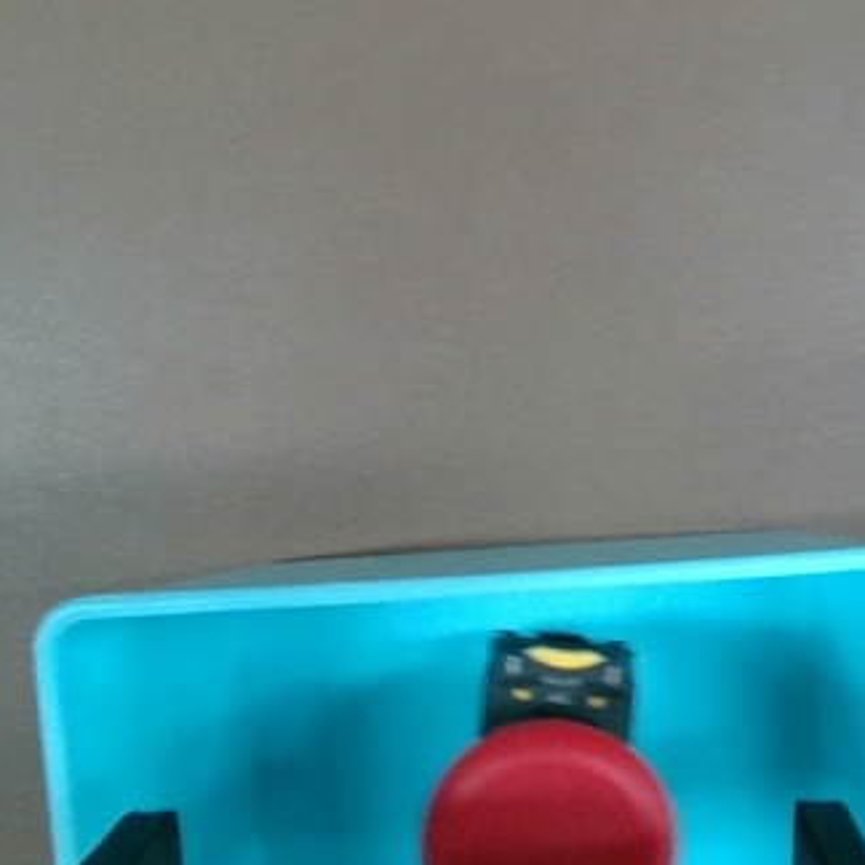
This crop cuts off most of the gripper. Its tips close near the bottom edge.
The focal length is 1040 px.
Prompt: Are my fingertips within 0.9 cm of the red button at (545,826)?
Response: No.

